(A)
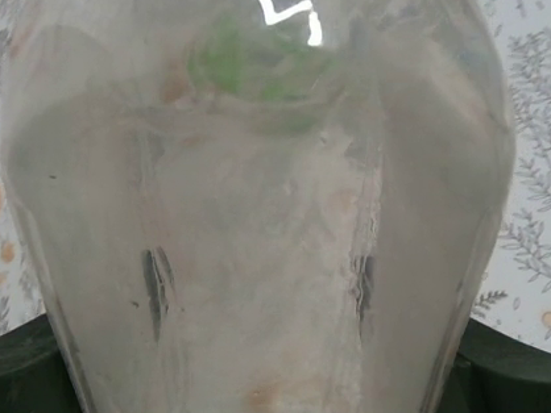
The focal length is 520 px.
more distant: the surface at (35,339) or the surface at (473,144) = the surface at (473,144)
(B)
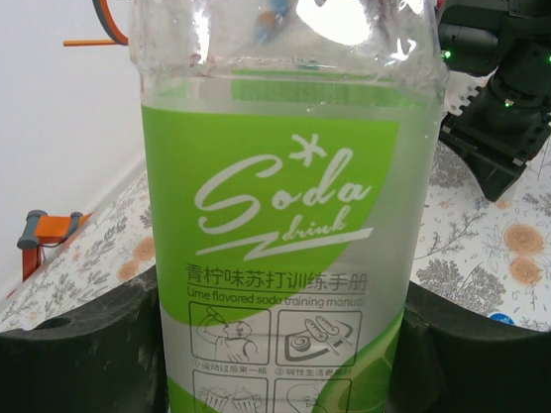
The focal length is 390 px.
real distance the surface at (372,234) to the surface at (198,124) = 3.5 cm
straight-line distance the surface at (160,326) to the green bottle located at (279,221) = 4.8 cm
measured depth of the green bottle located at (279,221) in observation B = 6.6 cm
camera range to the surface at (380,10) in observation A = 34.4 cm
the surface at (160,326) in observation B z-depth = 9.4 cm
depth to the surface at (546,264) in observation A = 30.6 cm
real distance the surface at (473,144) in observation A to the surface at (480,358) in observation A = 27.6 cm
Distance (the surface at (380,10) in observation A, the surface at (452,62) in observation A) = 5.9 cm
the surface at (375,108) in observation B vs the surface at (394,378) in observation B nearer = the surface at (375,108) in observation B
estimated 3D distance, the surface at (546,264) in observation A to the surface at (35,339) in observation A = 29.7 cm
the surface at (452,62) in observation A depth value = 33.7 cm
